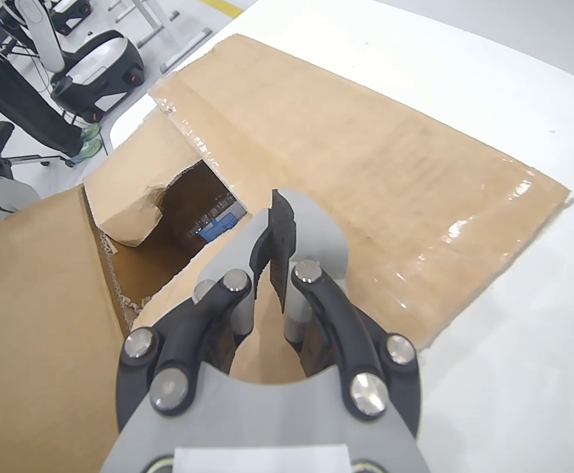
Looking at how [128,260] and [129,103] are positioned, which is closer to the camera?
[128,260]

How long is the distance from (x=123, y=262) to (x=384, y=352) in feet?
0.78

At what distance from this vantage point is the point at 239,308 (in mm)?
84

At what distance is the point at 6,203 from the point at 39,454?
0.26 metres

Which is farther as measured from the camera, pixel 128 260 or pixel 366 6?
pixel 366 6

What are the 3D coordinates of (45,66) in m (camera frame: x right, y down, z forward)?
(-1.631, -1.137, 1.504)

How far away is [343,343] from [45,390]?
8.11 inches

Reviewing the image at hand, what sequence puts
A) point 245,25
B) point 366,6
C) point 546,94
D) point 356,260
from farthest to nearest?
point 245,25
point 366,6
point 546,94
point 356,260

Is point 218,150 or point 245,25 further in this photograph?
point 245,25

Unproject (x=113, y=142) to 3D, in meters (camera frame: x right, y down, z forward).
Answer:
(-0.411, -0.218, 0.572)

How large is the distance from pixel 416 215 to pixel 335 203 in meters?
0.04

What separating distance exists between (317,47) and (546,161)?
0.39m

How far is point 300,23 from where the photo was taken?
1.585ft

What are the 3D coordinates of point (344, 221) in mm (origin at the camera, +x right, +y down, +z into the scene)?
(29, -7, 140)

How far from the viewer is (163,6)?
7.306 ft

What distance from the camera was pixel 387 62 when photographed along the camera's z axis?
0.38m

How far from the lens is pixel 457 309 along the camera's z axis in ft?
0.37

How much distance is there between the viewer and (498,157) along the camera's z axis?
0.14 meters

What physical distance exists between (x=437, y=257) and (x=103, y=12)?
175.48 inches

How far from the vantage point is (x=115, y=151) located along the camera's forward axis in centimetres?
25.3

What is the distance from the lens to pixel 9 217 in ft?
0.81

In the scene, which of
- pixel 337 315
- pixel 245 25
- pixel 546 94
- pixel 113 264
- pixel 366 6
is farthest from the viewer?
pixel 245 25

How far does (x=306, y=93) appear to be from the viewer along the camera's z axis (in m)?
0.19
